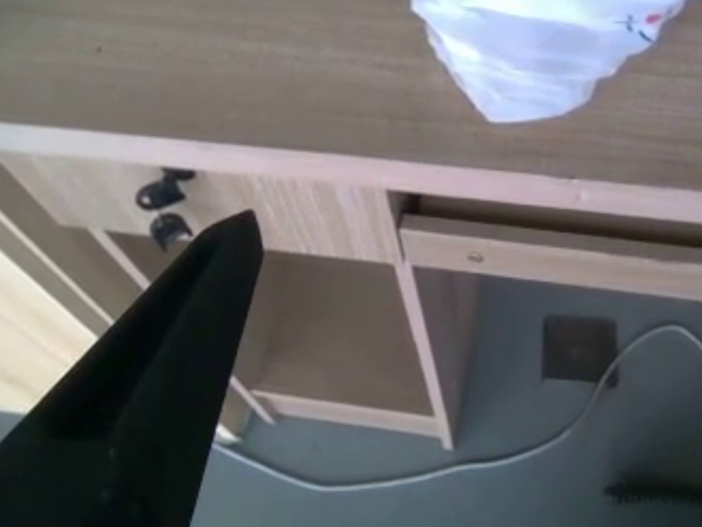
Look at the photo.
Let me check the distance from the surface at 645,254 to the surface at 621,114. Tell me briefly. -> About 12.1 centimetres apart.
How much distance separates the camera from the surface at 683,385? Tell me briefly. -> About 99.6 centimetres.
The surface at 30,474 to the surface at 683,385, how far? Tell me briefly. -> About 107.8 centimetres, straight-line.
how far apart the surface at 613,436 and the surface at 97,308
Tell me briefly. -> Around 71.8 centimetres.
The surface at 645,254 and the surface at 30,474: which of them is farther from the lens? Tell me briefly. -> The farther one is the surface at 645,254.
